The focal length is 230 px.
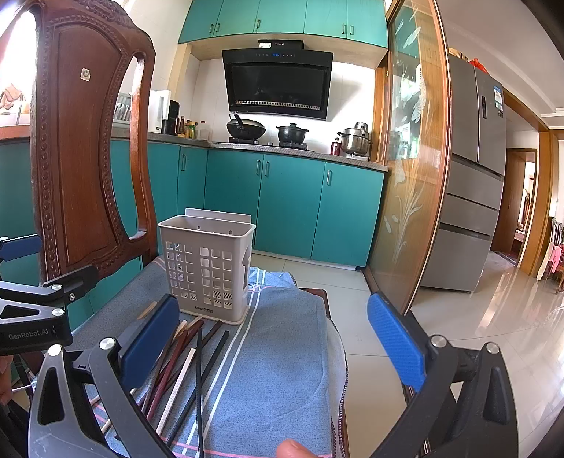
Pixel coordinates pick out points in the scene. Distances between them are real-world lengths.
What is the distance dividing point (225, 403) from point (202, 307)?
0.181 m

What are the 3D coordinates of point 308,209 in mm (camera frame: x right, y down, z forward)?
(186, -139, 1569)

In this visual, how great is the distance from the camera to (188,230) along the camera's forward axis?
0.305 metres

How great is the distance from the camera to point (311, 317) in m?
0.367

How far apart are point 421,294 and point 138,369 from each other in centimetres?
174.8

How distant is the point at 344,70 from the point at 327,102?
18.56 inches

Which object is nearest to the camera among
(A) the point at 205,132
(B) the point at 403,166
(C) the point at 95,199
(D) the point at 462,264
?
(C) the point at 95,199

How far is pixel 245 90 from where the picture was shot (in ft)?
5.644

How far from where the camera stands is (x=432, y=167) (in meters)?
0.811

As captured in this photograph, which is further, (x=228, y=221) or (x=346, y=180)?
(x=346, y=180)

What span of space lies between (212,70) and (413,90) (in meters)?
1.902

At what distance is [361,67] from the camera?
1.677 meters

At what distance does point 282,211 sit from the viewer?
5.237 feet

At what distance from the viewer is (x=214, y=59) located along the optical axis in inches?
71.05

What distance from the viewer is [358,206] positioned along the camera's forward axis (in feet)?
4.978

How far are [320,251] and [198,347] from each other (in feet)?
4.675

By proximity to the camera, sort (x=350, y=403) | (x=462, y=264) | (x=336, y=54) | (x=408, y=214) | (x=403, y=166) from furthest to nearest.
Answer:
(x=336, y=54)
(x=462, y=264)
(x=403, y=166)
(x=408, y=214)
(x=350, y=403)

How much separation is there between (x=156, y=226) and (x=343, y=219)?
1.310m

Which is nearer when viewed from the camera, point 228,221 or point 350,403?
point 228,221

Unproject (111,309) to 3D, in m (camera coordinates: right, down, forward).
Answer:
(-0.284, 0.136, 0.282)

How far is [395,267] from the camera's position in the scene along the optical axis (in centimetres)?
112.3

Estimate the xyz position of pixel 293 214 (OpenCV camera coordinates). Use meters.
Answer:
(0.082, -0.104, 1.591)
